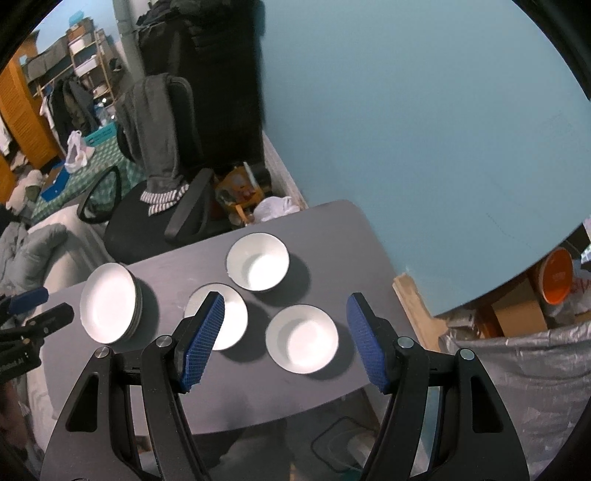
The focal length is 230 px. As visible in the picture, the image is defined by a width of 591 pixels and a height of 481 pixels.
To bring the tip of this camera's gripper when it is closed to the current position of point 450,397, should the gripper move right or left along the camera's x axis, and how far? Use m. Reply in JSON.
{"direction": "right", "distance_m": 0.057}

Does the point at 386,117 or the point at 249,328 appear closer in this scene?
the point at 386,117

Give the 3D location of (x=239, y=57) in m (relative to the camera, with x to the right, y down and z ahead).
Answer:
(-0.186, -0.731, 0.691)

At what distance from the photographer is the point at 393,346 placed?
0.071 meters

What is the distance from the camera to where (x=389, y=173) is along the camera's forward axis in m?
0.343

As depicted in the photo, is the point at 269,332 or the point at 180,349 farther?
the point at 269,332

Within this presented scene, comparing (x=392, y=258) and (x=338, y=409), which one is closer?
(x=392, y=258)

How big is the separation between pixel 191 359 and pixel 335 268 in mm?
373

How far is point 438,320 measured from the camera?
0.324m

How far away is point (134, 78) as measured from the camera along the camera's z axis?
1.415 meters

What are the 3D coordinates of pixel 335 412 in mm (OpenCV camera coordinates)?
(223, 772, 787)

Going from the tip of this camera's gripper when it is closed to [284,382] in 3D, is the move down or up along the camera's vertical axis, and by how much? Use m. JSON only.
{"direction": "down", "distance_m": 0.196}

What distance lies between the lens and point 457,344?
28.0 centimetres

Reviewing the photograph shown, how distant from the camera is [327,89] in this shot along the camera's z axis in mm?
409

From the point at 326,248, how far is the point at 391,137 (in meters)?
0.238

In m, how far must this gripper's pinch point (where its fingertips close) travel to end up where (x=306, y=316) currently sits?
0.242

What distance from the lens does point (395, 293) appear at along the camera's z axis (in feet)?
1.282

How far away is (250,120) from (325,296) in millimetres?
933

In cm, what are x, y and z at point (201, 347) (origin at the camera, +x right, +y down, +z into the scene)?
(-3.4, 4.4, 8.0)

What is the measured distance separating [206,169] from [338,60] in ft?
1.630

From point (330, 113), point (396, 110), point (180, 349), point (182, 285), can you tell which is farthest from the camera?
point (330, 113)

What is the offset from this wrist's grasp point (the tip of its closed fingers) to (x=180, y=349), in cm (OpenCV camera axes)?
(-4.0, 0.3, -6.0)

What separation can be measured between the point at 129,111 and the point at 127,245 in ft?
1.635

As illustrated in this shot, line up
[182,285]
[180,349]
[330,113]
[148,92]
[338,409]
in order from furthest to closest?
[338,409]
[148,92]
[330,113]
[182,285]
[180,349]

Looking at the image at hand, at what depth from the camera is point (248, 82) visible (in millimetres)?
812

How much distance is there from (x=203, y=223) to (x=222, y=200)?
269 millimetres

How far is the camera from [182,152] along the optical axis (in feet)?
2.335
